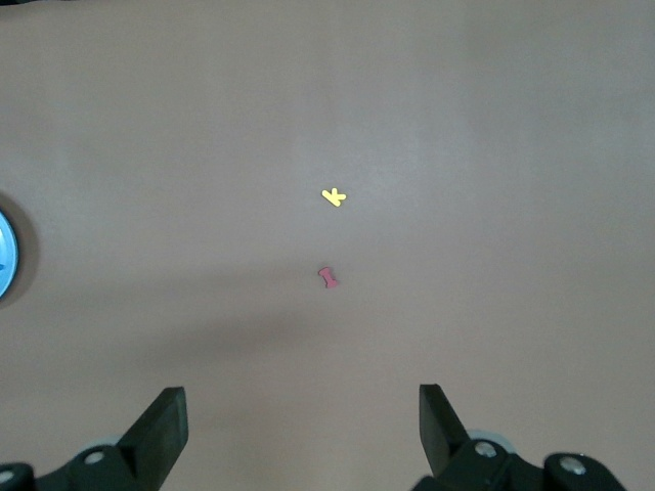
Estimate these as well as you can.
depth to the yellow letter at pixel column 335, row 197: 24.2 inches.
sensor-to-dark red letter at pixel column 328, row 277 distance: 24.5 inches.
the spot at column 556, row 444 z-depth: 26.0 inches.
the spot at column 455, row 215 depth value: 24.6 inches.
the spot at column 243, row 174 camera distance: 24.0 inches.
